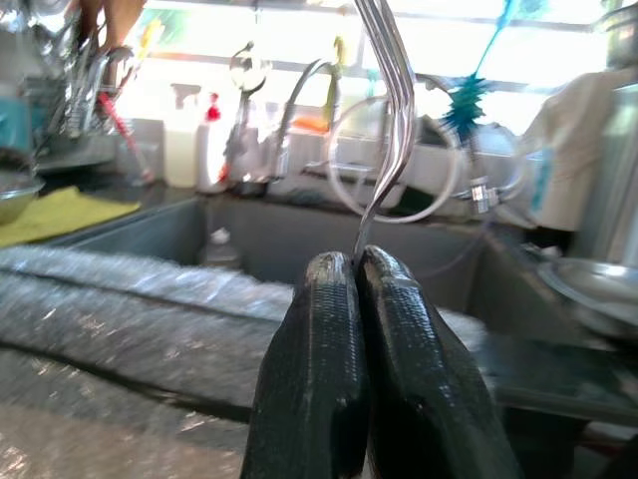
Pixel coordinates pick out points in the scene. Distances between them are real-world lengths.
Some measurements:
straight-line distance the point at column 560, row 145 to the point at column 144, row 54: 76.3 centimeters
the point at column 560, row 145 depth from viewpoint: 57.7 centimeters
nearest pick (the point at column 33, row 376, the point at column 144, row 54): the point at column 33, row 376
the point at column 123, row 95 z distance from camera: 78.0 centimeters
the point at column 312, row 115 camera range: 78.2 centimeters
